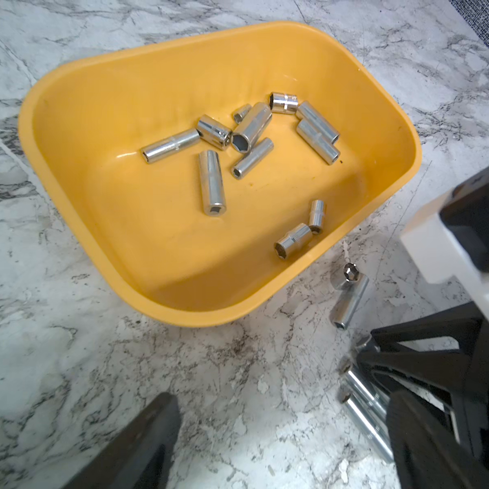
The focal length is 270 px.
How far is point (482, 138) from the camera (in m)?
0.369
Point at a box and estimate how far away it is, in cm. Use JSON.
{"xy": [148, 220], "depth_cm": 18.8}
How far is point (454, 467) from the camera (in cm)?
6.1
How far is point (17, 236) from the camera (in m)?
0.163
